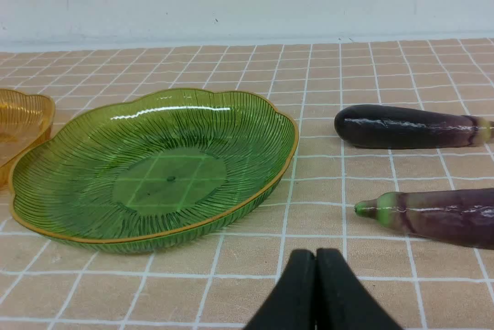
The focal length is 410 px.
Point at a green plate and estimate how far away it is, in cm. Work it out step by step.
Pixel: (256, 202)
Edge pixels: (10, 210), (298, 133)
Apparent span = √((298 - 10)² + (210 - 133)²) = 298 px
Physical span ≈ 24.0 cm
Distance from the camera = focal length · physical span / apparent span = 410 · 24.0 / 298 = 33.0 cm
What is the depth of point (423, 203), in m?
0.308
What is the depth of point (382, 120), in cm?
41.8
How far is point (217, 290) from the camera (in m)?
0.293
